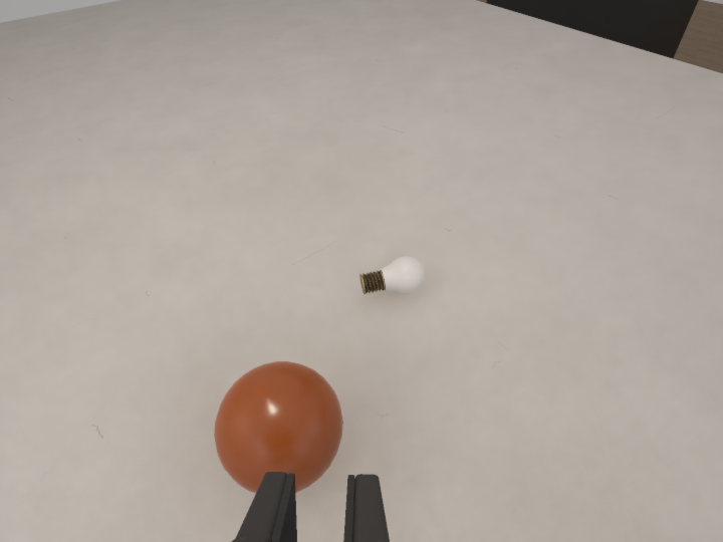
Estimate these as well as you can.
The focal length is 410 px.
how far apart the ball seen at (x=278, y=425) and the bulb seen at (x=395, y=277)
Round it.
Answer:
~0.12 meters
The ball seen at (x=278, y=425) or the bulb seen at (x=395, y=277), farther from camera?
Answer:
the bulb
Between the spot at (x=305, y=394) and the spot at (x=717, y=347), which is at greater depth?
Answer:
the spot at (x=717, y=347)
Work out how far the spot at (x=241, y=79) is from the camera's viewpoint. Round it.
Answer:
~0.56 meters
Which one is closer to the lens, the spot at (x=181, y=4) or the spot at (x=33, y=269), in this image?
Answer:
the spot at (x=33, y=269)
please estimate depth for the spot at (x=191, y=283)
Round it.
Answer:
~0.30 meters
distance from the spot at (x=529, y=281) to the spot at (x=717, y=347)? Round it.
Answer:
~0.10 meters
